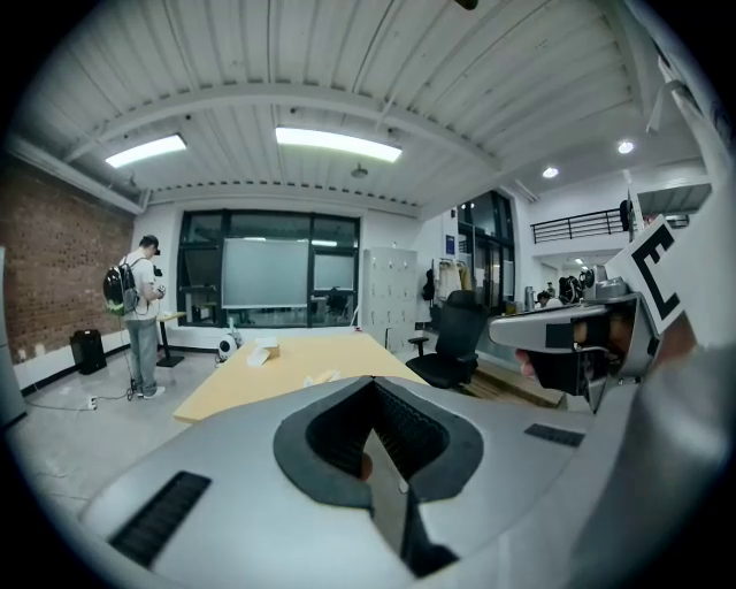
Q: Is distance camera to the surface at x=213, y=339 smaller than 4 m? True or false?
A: True.
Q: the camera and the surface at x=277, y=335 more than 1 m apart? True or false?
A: True.
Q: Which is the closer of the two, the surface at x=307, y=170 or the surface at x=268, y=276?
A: surface at x=307, y=170
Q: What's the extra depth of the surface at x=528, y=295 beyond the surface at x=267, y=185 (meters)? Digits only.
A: 2.82
